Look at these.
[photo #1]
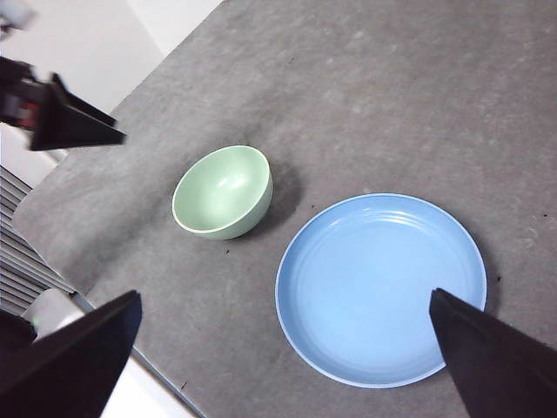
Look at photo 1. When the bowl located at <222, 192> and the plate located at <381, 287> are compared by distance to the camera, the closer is the plate.
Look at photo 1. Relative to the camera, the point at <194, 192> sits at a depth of 548 millimetres.
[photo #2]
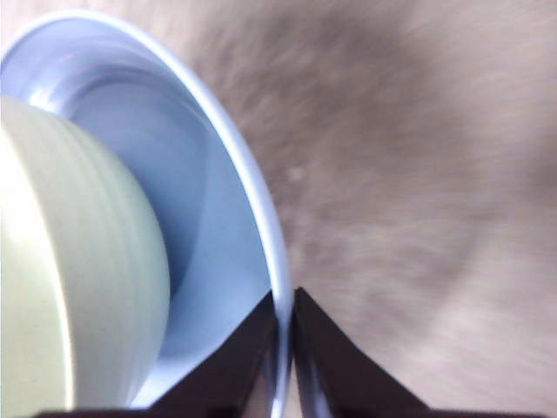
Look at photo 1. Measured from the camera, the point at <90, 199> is 658 millimetres away.
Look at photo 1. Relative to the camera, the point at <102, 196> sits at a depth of 654 millimetres.
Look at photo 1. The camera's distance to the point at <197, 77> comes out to 761 millimetres.
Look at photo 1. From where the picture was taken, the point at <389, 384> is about 326 millimetres away.
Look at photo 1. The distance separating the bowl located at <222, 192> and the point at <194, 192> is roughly 38 millimetres.
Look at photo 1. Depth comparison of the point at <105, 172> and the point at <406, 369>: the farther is the point at <105, 172>.
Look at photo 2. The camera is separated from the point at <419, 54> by 169 millimetres.
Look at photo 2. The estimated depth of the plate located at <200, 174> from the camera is 164 millimetres.
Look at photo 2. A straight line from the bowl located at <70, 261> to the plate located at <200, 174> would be 69 millimetres long.
